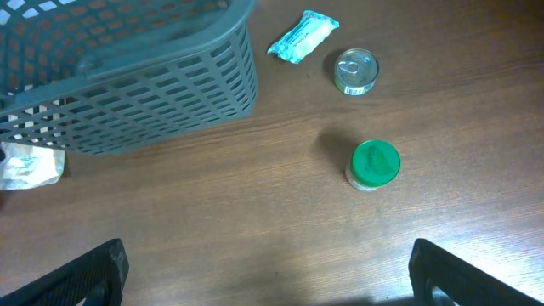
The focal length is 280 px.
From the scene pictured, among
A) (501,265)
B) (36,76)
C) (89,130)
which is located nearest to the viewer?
(89,130)

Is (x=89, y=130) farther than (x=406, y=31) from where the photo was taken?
No

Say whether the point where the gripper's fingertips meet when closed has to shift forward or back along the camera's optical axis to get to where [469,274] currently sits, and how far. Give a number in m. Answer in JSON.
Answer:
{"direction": "back", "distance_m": 0.026}

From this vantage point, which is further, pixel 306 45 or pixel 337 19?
pixel 337 19

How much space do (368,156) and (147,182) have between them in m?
0.392

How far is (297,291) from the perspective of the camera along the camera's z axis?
436 mm

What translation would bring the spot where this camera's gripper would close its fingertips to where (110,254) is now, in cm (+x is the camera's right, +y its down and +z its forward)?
(-4.9, -0.3, -0.9)

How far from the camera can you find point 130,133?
1.432 ft

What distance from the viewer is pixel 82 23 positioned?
1.634ft

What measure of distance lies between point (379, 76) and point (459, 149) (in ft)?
0.600

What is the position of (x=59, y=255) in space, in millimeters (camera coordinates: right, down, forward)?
(-387, 191, 505)

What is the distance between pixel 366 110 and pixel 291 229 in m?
0.246

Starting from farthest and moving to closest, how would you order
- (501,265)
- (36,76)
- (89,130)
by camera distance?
(36,76) > (501,265) > (89,130)

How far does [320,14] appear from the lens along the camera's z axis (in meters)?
0.518

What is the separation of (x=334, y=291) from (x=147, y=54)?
0.413 meters

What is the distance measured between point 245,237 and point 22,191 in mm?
465

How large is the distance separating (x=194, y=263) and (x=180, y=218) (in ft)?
0.270

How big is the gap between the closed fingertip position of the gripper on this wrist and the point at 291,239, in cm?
37.9

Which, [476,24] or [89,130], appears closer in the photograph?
[89,130]

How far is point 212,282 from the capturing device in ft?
1.499

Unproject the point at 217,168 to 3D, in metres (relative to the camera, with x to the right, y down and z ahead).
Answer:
(-0.095, 0.030, 0.503)

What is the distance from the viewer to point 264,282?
44.6cm

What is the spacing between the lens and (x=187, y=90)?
330 mm

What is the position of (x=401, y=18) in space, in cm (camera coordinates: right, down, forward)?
(25.3, -25.7, 52.5)

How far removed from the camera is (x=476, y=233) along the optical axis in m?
0.421

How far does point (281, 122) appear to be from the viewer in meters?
0.507

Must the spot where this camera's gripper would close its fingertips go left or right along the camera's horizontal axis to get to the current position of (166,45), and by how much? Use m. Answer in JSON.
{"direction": "left", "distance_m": 0.090}
